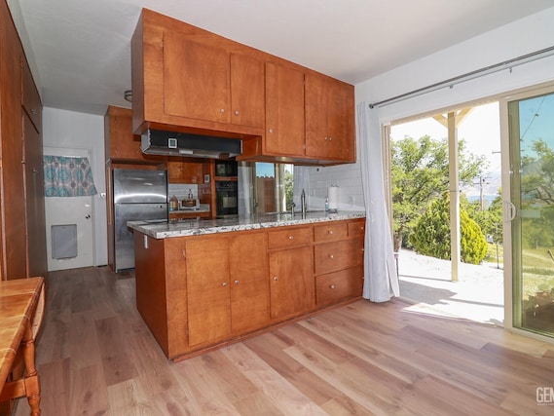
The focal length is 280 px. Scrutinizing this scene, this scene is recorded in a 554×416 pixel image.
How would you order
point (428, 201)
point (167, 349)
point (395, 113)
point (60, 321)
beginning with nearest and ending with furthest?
1. point (167, 349)
2. point (60, 321)
3. point (395, 113)
4. point (428, 201)

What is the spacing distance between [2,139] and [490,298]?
4373 millimetres

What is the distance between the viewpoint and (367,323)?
2.59m

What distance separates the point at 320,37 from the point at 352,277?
2390mm

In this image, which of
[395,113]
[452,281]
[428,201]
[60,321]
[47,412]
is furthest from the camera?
[428,201]

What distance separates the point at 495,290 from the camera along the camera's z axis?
3433 millimetres

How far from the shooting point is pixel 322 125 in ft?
10.3

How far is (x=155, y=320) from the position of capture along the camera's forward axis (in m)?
2.17

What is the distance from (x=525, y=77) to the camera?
2267mm

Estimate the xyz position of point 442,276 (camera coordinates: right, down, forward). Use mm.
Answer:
(2331, 965, 4092)

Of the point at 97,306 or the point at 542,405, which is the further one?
the point at 97,306

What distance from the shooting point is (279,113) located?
2.73 m

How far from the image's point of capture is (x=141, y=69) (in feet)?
6.49

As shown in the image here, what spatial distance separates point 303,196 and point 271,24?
5.89 feet

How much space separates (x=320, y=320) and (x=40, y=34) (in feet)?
11.4

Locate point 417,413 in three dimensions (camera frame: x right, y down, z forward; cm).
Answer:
(73, 108, 151)

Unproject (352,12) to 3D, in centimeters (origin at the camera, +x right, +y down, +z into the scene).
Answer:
(56, -146, 212)

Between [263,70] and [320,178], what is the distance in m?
1.73

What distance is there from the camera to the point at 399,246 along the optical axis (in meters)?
5.74

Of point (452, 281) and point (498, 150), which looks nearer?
point (498, 150)

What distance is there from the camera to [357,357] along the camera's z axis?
2.04m

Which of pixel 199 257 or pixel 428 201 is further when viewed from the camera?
pixel 428 201

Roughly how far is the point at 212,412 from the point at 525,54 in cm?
331
